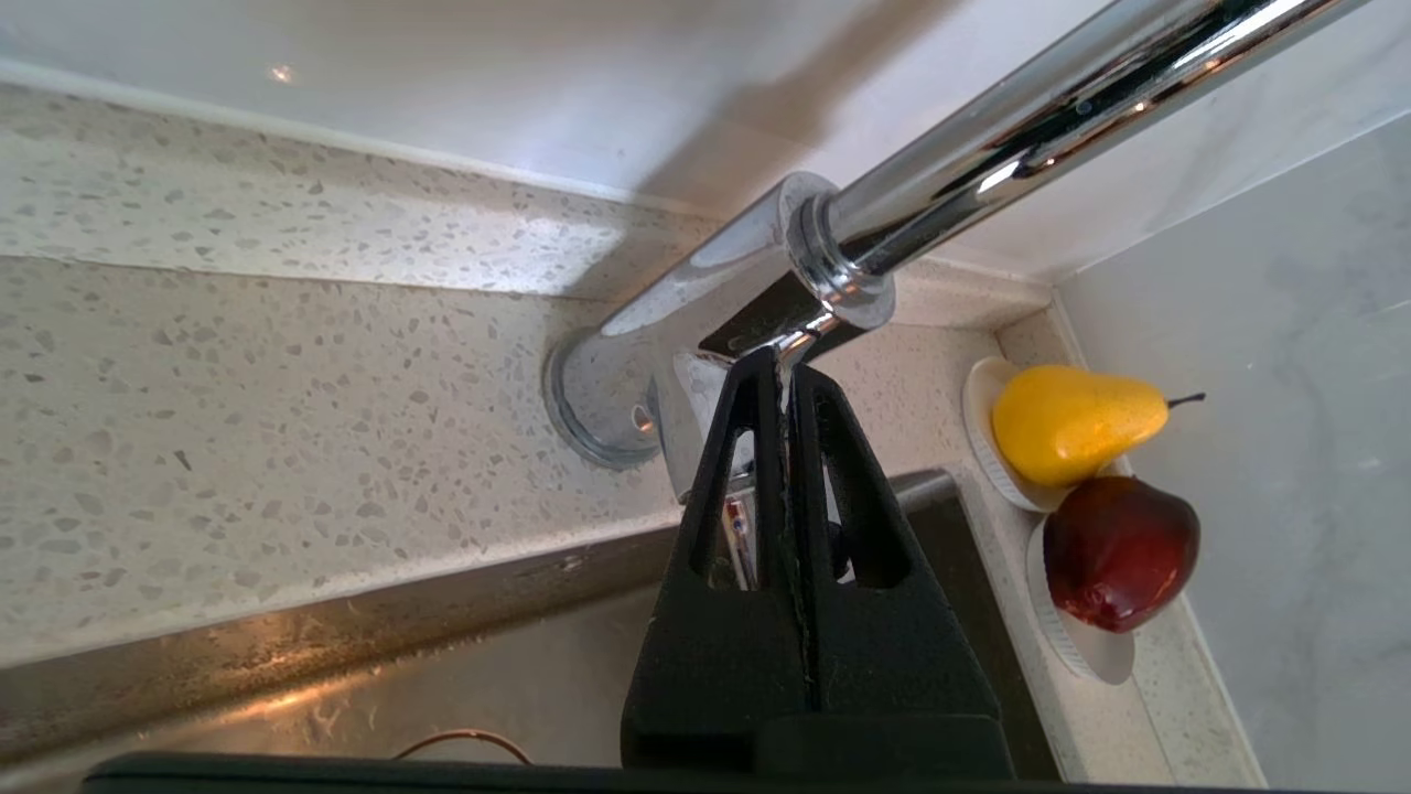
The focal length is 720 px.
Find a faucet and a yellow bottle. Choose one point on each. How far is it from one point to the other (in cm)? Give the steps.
Faucet: at (781, 285), depth ≈ 18.0 cm
Yellow bottle: at (1075, 415), depth ≈ 40.7 cm
Gap across the image ≈ 19.4 cm
Depth gap = 40.7 − 18.0 = 22.7 cm
Distance = √(gap across the image² + depth gap²) = √(19.4² + 22.7²) = 29.9 cm
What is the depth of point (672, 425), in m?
0.201
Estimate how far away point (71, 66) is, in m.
0.131
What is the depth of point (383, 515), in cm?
18.4
